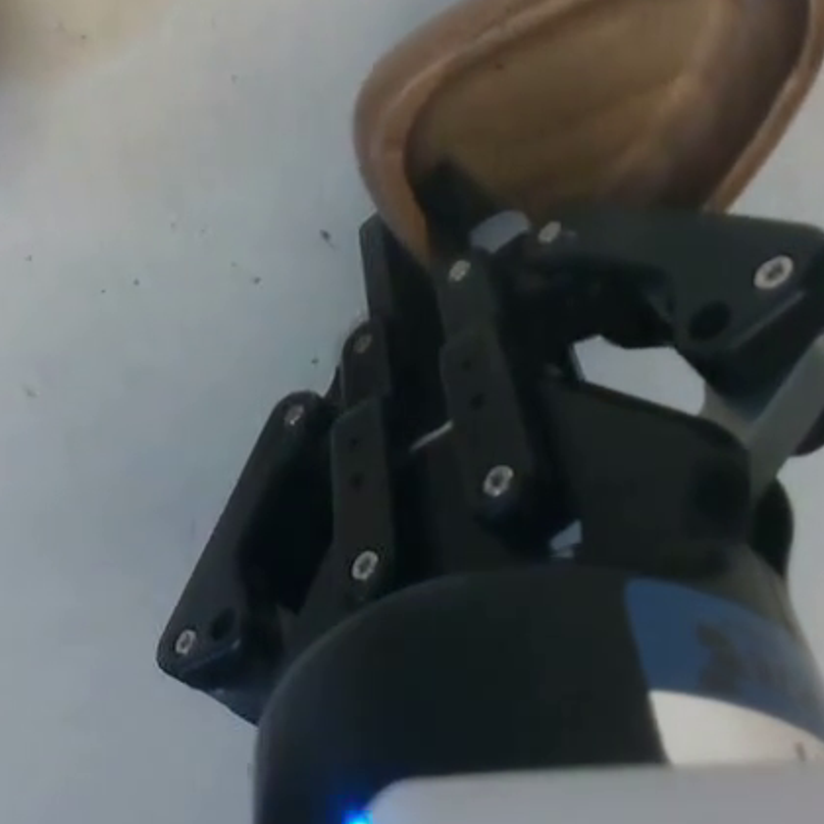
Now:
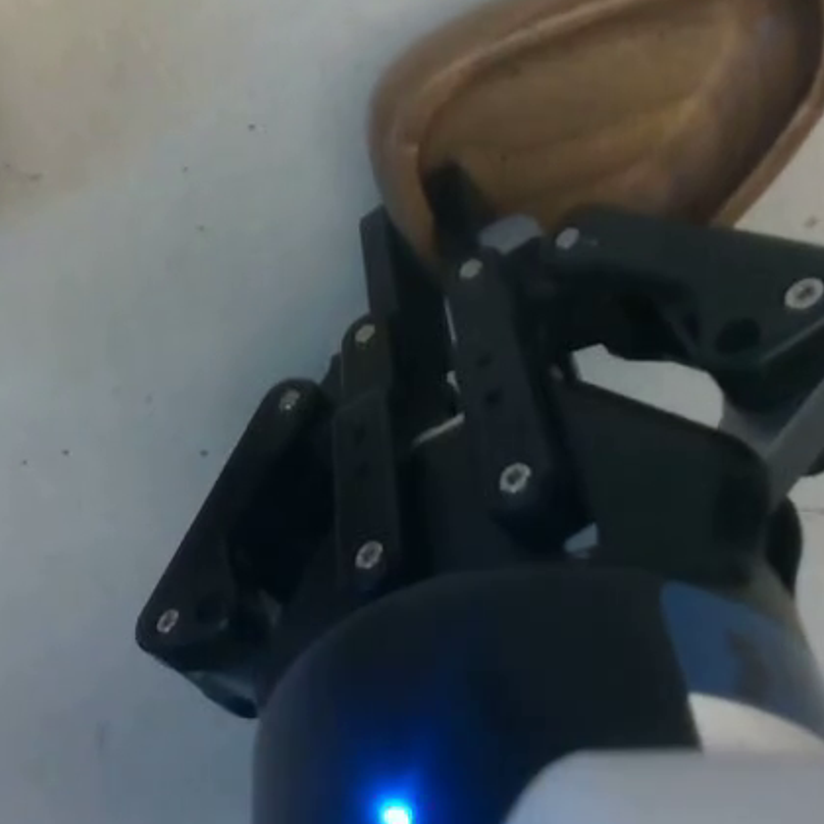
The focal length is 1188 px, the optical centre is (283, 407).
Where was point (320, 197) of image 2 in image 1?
[335, 45]
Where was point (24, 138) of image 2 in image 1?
[69, 3]
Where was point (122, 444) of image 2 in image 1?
[182, 274]
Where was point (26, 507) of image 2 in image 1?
[106, 329]
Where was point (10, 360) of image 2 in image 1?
[79, 201]
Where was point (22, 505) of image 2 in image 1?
[103, 328]
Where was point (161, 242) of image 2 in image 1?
[198, 92]
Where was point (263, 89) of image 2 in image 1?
out of view
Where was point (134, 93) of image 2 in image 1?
out of view
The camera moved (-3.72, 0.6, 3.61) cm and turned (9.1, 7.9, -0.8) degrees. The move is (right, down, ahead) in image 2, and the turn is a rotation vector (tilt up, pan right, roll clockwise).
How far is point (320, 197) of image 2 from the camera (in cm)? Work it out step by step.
In image 1: (335, 45)
Lens distortion: small
With the camera's turn undone = (335, 45) rotated by (-9.1, -7.9, 0.8) degrees = (175, 242)
Disparity in x = 175 - 320 = -145 px
Pixels from centre = 175 - 283 = -108 px
Depth = (focal length · move right - pixels from centre · move ahead) / disparity = (1188 · (-3.72) - (-108) · 3.61) / (-145) = (-4419.36 - (-389.88)) / (-145) = -4029.48 / (-145) = 27.8 cm
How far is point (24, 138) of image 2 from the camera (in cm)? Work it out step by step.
In image 1: (69, 3)
Lens distortion: small
With the camera's turn undone = (69, 3) rotated by (-9.1, -7.9, 0.8) degrees = (-89, 191)
Disparity in x = -89 - 24 = -113 px
Pixels from centre = -89 - 283 = -372 px
Depth = (focal length · move right - pixels from centre · move ahead) / disparity = (1188 · (-3.72) - (-372) · 3.61) / (-113) = (-4419.36 - (-1342.92)) / (-113) = -3076.44 / (-113) = 27.2 cm
